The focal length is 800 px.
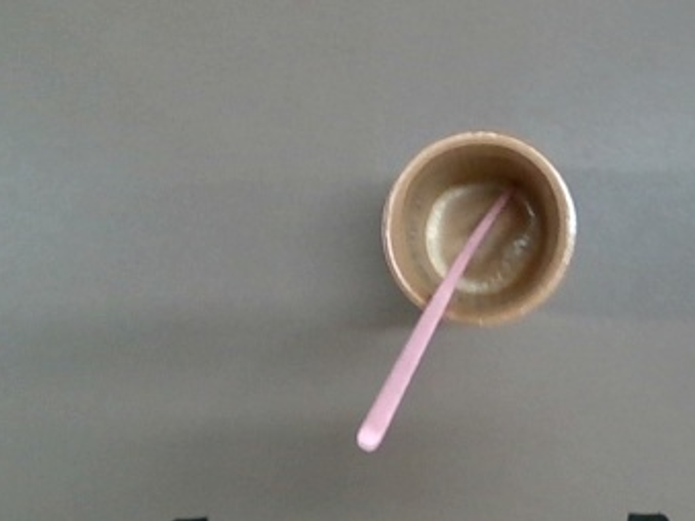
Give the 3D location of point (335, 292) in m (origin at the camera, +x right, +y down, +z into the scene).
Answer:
(-0.005, 0.018, 0.458)

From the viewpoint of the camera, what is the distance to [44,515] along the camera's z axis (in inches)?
19.44

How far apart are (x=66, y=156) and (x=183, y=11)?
10.8 cm

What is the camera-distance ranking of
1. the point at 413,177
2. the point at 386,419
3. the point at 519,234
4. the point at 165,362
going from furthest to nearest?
the point at 165,362, the point at 519,234, the point at 413,177, the point at 386,419

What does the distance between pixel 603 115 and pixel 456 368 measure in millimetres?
164

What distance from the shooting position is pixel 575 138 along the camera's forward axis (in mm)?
429

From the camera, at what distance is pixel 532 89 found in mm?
433

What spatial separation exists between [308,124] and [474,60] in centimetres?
10.1

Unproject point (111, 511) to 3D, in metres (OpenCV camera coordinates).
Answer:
(-0.134, 0.145, 0.486)

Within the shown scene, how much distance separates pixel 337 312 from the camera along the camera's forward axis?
45.8 centimetres

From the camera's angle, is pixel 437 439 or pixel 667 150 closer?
pixel 667 150

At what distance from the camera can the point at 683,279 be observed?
1.371 ft

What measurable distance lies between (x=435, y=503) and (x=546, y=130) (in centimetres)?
22.0

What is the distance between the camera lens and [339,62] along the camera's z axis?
0.455 metres

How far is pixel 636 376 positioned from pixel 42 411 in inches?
13.50

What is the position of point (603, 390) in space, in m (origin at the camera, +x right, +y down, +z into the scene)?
(0.143, 0.073, 0.428)

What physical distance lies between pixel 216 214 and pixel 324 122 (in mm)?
82

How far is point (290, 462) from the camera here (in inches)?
18.29

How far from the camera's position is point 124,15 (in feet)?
1.576

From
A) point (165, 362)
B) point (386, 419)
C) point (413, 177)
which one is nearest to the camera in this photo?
point (386, 419)

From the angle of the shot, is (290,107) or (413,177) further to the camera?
(290,107)

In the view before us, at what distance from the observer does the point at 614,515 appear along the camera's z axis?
428 mm

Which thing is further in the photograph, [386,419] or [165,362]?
[165,362]
